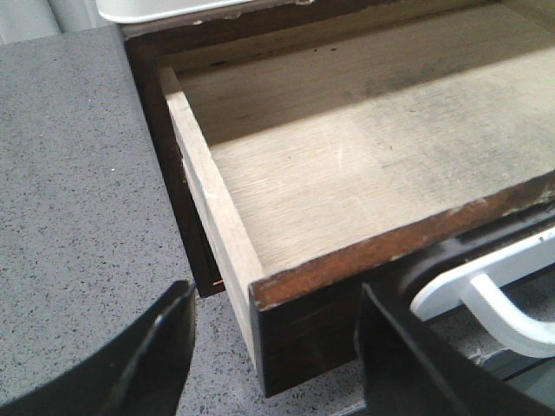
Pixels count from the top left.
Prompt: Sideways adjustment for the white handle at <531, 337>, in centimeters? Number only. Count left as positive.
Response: -7.4

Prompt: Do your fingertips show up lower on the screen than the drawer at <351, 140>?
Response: Yes

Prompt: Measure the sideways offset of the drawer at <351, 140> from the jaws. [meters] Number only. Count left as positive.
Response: -0.047

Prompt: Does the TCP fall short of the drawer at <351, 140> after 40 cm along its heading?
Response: No

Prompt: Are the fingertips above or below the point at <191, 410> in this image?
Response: Above

